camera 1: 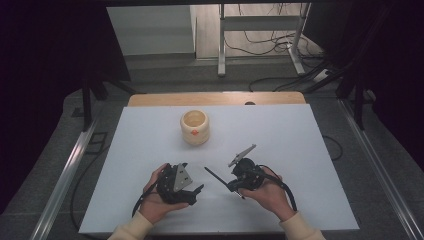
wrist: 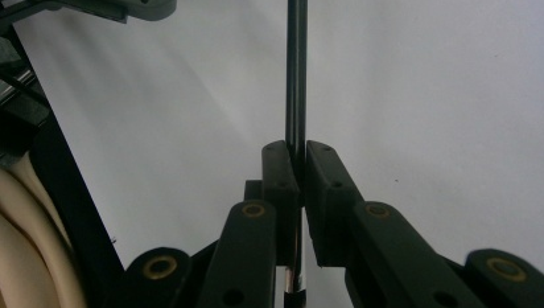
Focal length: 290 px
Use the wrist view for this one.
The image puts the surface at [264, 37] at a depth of 17.0 cm.
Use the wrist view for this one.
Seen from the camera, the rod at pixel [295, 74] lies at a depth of 9.0 cm.
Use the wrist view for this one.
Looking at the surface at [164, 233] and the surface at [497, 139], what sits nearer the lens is the surface at [497, 139].
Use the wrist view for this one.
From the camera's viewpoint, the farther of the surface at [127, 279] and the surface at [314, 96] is the surface at [314, 96].
